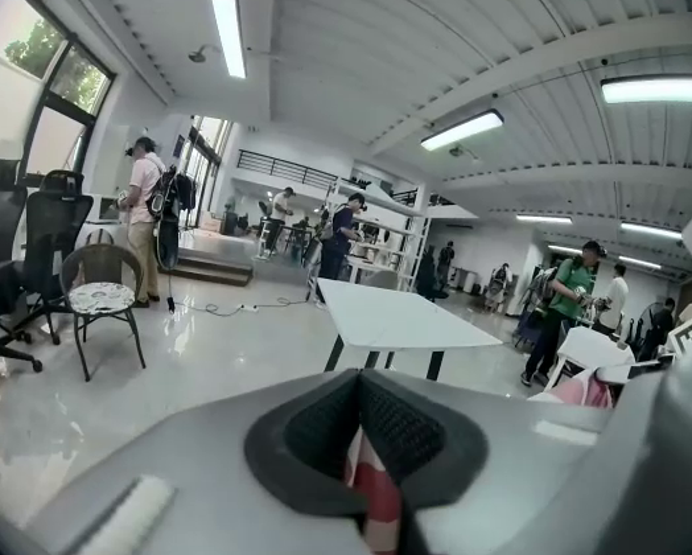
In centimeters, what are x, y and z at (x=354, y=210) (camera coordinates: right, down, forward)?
(10.9, -89.6, 258.0)

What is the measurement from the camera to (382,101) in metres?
2.034

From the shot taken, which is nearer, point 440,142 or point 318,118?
point 440,142

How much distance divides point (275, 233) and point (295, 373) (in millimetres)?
3549

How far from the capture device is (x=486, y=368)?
196.2cm

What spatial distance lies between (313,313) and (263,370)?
125.3 centimetres

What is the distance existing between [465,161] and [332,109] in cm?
242.6

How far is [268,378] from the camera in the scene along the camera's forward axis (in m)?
1.248

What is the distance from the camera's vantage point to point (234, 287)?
271.2 cm

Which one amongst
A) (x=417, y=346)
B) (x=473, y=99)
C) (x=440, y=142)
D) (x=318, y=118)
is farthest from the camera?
(x=318, y=118)

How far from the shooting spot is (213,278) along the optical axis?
2661 millimetres

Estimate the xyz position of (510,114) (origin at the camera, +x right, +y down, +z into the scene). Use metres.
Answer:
(1.828, -1.841, 1.419)

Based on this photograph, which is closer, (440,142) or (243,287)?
(440,142)

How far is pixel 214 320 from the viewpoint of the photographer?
5.691ft

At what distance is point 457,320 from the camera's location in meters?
0.888

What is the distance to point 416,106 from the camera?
1949mm

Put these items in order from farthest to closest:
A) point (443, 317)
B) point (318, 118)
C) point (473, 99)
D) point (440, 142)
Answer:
point (318, 118) → point (440, 142) → point (473, 99) → point (443, 317)

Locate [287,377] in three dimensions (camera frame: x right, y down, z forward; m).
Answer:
(-0.420, 0.707, 1.314)

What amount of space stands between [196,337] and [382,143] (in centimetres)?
368.6

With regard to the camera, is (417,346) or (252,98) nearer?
(417,346)

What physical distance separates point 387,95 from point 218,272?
3.443 meters

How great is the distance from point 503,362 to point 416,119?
3.462 m

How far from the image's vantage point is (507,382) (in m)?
1.679
